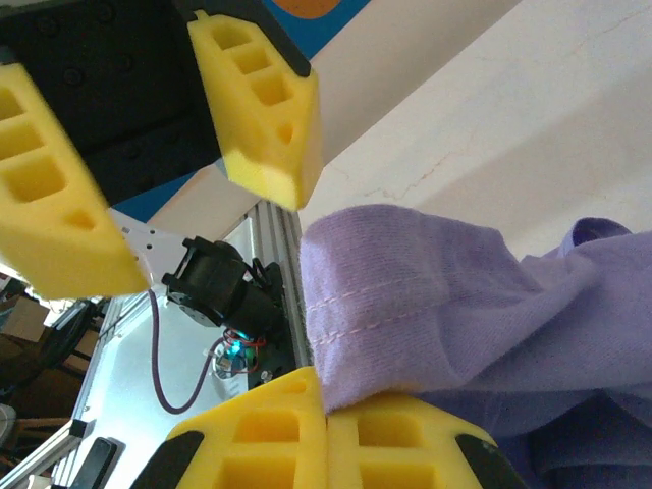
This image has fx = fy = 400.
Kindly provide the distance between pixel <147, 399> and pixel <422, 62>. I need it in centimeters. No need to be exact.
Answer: Around 72 centimetres, point to point.
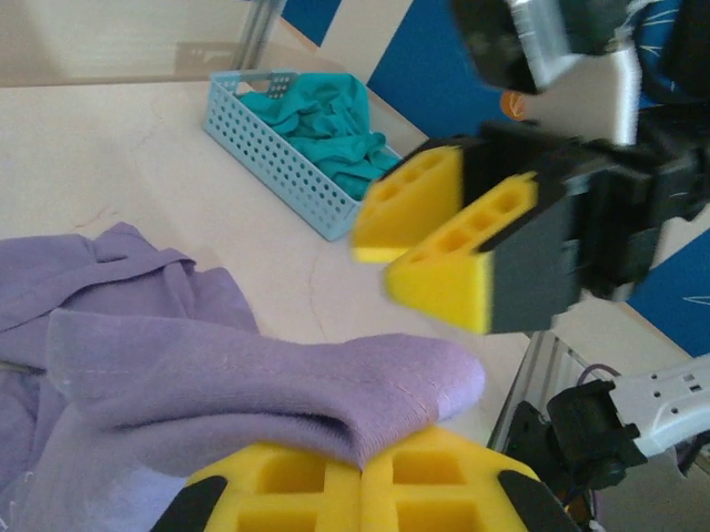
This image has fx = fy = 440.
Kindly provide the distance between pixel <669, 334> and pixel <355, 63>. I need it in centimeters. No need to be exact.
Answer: Around 67 centimetres, point to point.
